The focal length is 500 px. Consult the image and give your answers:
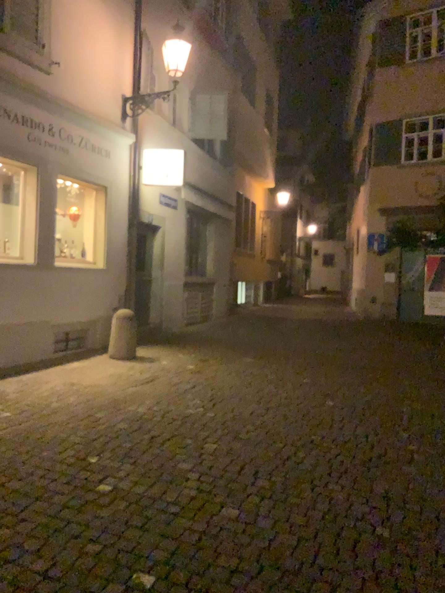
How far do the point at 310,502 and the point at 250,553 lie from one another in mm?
698

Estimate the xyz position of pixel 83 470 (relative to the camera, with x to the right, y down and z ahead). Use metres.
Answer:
(-0.93, 1.22, 3.37)

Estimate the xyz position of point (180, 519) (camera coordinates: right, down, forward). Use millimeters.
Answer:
(-234, 1311, 2852)

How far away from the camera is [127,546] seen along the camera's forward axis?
255 cm

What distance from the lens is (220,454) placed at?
382 centimetres

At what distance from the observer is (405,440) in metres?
4.41

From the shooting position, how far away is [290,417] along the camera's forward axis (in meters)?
4.82

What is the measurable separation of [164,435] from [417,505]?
6.41 feet

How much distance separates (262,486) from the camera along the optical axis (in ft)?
10.9

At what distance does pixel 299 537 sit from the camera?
275cm

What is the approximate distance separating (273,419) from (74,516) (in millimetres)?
2333

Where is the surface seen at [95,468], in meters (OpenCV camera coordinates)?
(-0.87, 1.22, 3.41)

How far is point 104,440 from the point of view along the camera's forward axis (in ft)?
12.8

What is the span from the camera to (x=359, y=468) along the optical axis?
3.74 meters

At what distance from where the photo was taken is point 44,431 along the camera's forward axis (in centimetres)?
400
